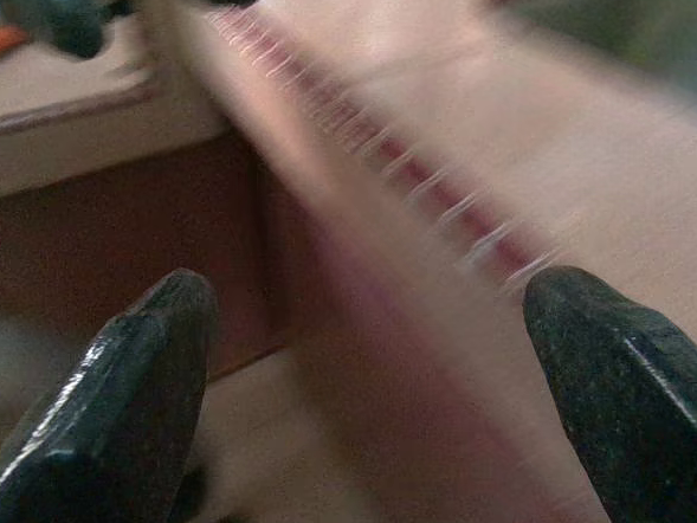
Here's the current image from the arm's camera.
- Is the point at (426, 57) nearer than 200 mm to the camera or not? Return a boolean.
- false
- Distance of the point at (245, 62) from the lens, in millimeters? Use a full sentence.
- The range from the camera to the point at (245, 62) is 325 mm.
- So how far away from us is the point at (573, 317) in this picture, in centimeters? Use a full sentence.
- The point at (573, 317) has a depth from the camera of 8.3 cm.
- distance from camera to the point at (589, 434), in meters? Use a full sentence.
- From where the picture was taken, the point at (589, 434) is about 0.078 m away.
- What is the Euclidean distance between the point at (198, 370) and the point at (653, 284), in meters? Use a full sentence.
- Between the point at (198, 370) and the point at (653, 284), the distance is 0.156 m.
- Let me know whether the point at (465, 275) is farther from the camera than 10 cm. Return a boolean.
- true
